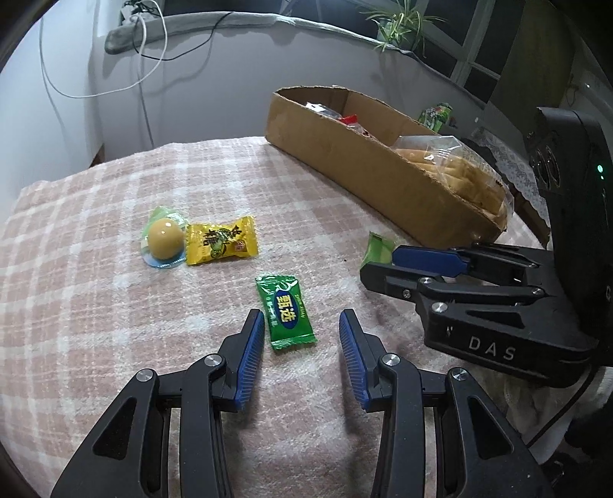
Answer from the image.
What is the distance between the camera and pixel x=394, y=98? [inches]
Depth: 25.2 in.
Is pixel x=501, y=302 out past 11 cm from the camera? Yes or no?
No
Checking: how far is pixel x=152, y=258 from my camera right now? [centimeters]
12.9 cm.
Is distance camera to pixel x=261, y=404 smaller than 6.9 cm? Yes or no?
No
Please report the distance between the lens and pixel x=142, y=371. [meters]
Around 0.062 m.
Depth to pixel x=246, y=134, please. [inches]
It's roughly 23.3 in from the lens.
